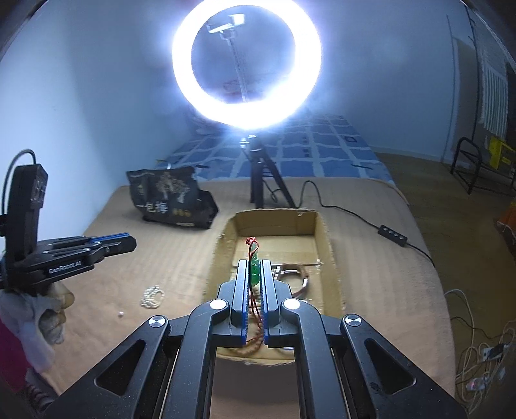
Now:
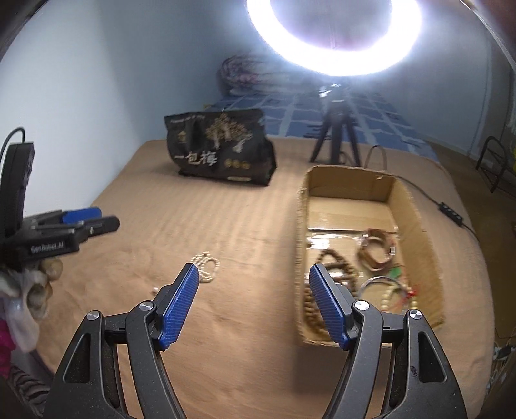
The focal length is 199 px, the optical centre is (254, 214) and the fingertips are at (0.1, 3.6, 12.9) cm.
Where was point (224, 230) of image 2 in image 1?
[171, 268]
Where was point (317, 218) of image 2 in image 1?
[241, 256]
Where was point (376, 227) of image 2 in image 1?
[293, 261]
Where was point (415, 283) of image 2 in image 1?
[327, 311]
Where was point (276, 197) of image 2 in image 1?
[213, 239]
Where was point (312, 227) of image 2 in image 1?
[236, 264]
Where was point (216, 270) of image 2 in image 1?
[161, 300]
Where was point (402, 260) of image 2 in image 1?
[320, 289]
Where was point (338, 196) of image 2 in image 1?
[266, 234]
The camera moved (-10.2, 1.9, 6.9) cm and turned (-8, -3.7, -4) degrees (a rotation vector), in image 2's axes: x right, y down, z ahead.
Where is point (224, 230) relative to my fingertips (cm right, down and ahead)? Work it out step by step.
Same point in image 1: (171, 268)
Lens distortion: too large to triangulate
Depth by eye ≈ 31.7 cm
Right of the camera ≈ -4.7 cm
Down from the camera ≈ 2.7 cm
From the fingertips = (right, down, depth) − fingertips = (-4.7, 2.7, 31.7) − (0.1, 3.6, 12.9) = (-4.8, -0.9, 18.8) cm
If I closed now, would that point be between the fingertips? no
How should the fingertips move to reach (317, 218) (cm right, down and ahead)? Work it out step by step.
Same point in image 1: (241, 256)
Lens distortion: small
With the camera's turn undone = (241, 256) rotated by (8, 3.7, 4) degrees = (252, 227)
Shift in x = 252 − 317 = -65 px
Pixels from centre = 252 − 254 = -2 px
Depth = (focal length × move right − pixels from centre × move ahead) ÷ shift = (199 × (-10.2) − (-2) × 6.9) ÷ (-65) = (-2029.8 − (-13.8)) ÷ (-65) = -2016 ÷ (-65) = 31.0 cm
Right of the camera ≈ 10.2 cm
Down from the camera ≈ 0.7 cm
From the fingertips = (right, down, depth) − fingertips = (10.2, 0.7, 31.0) − (0.1, 3.6, 12.9) = (10.1, -2.9, 18.1) cm
If I closed now, would that point be between the fingertips? no
